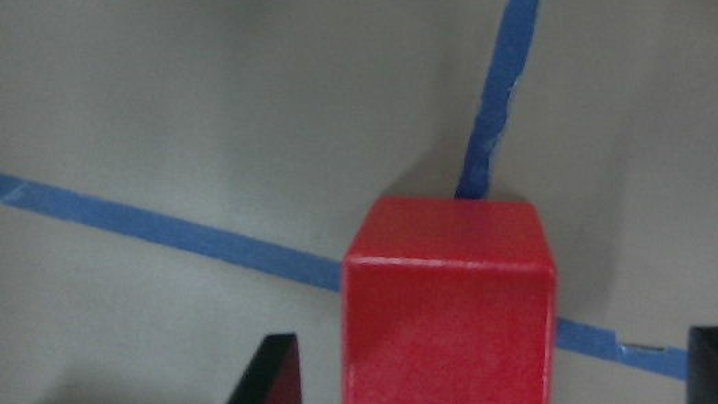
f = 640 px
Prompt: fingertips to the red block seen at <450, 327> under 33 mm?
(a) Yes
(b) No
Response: a

